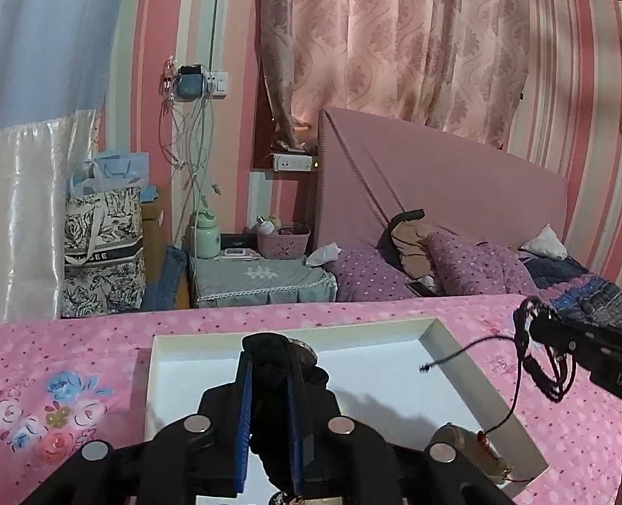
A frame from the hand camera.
### Tell me if the spot at (283, 182) is farther away than the spot at (136, 218). Reply YES or NO.
YES

